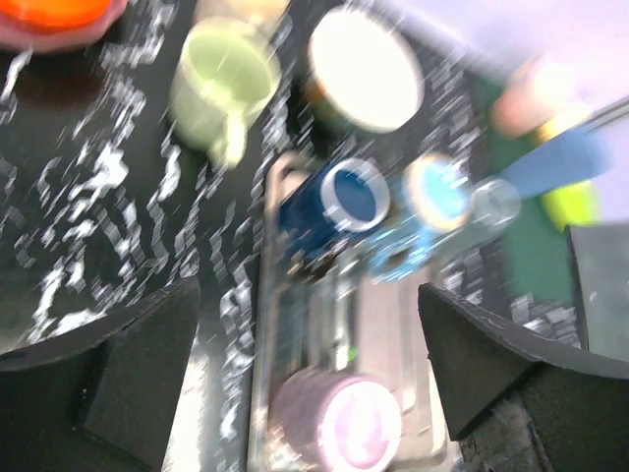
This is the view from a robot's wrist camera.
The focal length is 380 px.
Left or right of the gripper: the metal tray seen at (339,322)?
Right.
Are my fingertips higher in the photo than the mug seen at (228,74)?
No.
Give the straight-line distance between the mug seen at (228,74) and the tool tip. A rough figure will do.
313 millimeters.
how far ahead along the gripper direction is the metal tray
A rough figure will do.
122 millimeters.
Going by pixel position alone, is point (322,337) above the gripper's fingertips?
No.
